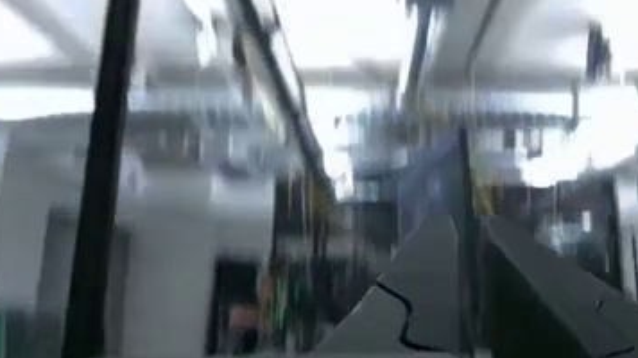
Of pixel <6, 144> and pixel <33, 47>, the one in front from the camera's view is pixel <33, 47>.
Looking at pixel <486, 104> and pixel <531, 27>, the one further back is pixel <486, 104>.
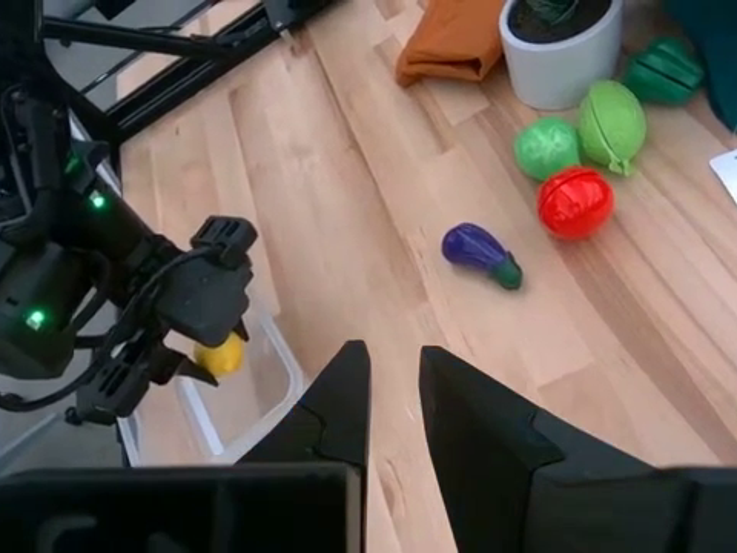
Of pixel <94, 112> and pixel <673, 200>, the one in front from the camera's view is pixel <673, 200>.
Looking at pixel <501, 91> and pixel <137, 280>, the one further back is pixel <501, 91>.
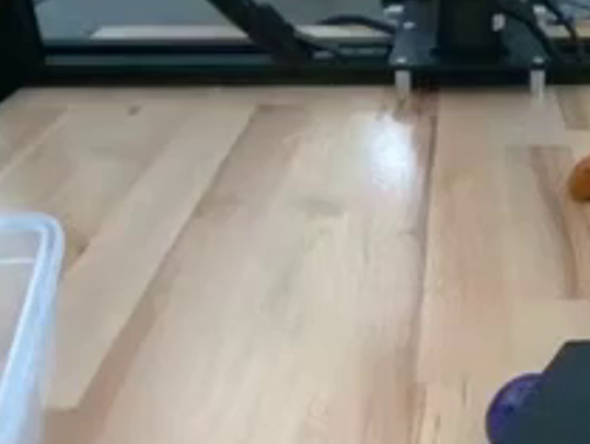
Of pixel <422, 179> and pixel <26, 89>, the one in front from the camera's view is pixel <422, 179>.
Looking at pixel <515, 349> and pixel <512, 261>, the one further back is pixel <512, 261>.
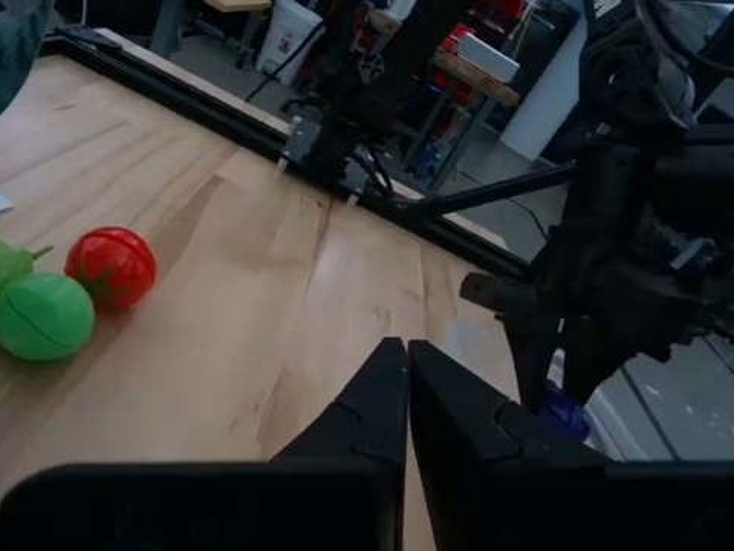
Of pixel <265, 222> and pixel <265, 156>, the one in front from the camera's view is pixel <265, 222>.
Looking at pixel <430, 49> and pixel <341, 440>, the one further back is pixel <430, 49>.
